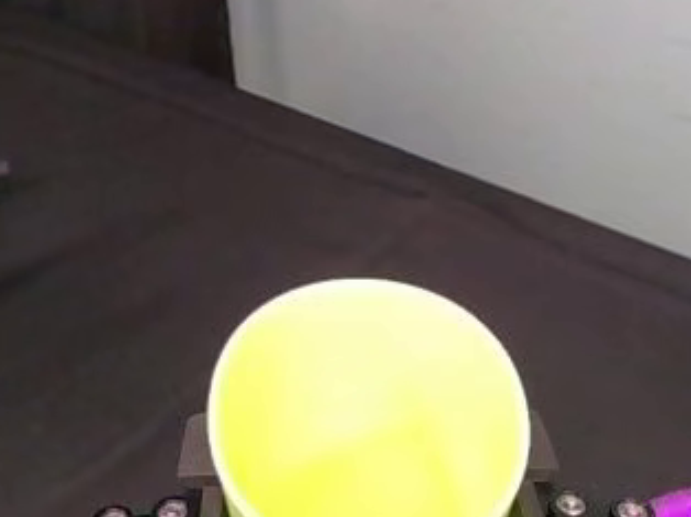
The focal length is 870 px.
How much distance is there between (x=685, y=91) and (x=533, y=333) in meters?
0.37

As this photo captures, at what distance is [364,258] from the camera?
488mm

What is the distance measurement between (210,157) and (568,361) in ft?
0.92

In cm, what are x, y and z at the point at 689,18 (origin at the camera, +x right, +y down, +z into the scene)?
(27.0, -18.9, 67.6)

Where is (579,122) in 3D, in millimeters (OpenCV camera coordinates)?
(211, -124, 786)

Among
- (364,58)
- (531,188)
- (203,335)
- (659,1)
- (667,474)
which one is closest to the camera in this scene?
(667,474)

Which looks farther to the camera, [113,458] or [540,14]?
[540,14]

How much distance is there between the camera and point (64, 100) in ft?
2.15

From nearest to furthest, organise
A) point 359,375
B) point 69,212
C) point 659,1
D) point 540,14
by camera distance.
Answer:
point 359,375
point 69,212
point 659,1
point 540,14

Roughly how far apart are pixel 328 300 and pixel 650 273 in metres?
0.34

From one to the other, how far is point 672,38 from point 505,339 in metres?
0.39

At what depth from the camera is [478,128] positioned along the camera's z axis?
0.87 metres

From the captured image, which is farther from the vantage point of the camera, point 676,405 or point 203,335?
point 203,335

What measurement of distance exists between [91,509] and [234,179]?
0.26m

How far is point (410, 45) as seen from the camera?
875 mm

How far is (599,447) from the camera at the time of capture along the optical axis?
0.38 m

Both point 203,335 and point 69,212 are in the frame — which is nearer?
point 203,335

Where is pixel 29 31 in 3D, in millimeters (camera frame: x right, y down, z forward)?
(-293, -210, 775)

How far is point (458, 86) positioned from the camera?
2.818ft

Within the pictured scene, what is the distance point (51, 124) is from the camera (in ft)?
2.04

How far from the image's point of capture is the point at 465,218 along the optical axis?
517 millimetres

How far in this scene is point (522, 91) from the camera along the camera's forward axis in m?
0.81

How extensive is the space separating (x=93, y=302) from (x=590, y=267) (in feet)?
0.88
